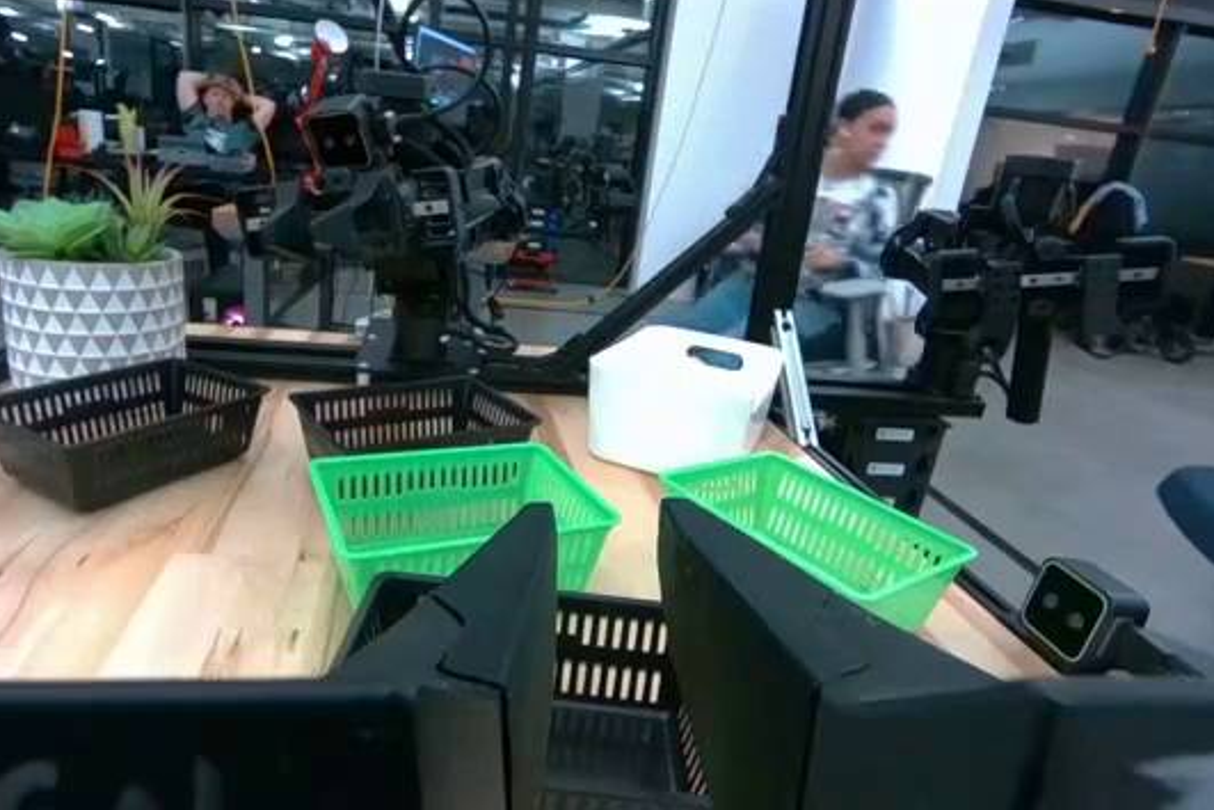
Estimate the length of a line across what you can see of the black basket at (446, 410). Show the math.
Physical span: about 16.2 cm
Edges: (302, 423), (521, 407)
Span in the image = sqrt((521 - 302)^2 + (423 - 407)^2) = 220 px
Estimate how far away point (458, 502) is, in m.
0.479
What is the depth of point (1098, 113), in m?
4.369
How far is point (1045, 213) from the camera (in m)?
0.751
